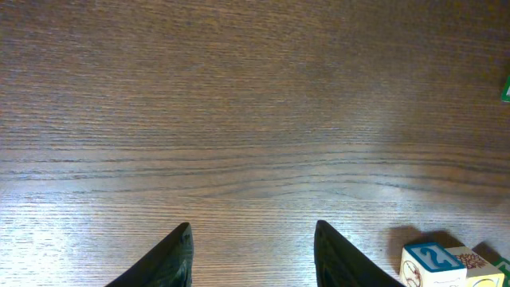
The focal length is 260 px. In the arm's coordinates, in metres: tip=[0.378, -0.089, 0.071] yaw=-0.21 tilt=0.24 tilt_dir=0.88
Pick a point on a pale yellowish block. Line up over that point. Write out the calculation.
Pale yellowish block: pixel (482, 274)
Where the gripper would land: (240, 166)
Gap right in the picture ≈ 0.178 m
Gap up in the picture ≈ -0.083 m
Picture right, in the arm's axes = (cos(yaw), sin(yaw)) = (cos(-0.21), sin(-0.21)) = (0.978, -0.208)
Picture up, in the arm's axes = (-sin(yaw), cos(yaw)) = (0.208, 0.978)
Move = gap right × picture right + gap up × picture up = 0.178 × (0.978, -0.208) + (-0.083) × (0.208, 0.978) = (0.157, -0.118) m
New position = tip + move = (0.378, -0.089) + (0.157, -0.118) = (0.535, -0.207) m
Length of the move = √(0.157² + (-0.118)²) = 0.196 m
Lined up before moving (within 0.02 m)? 0.196 ≥ 0.02, so no
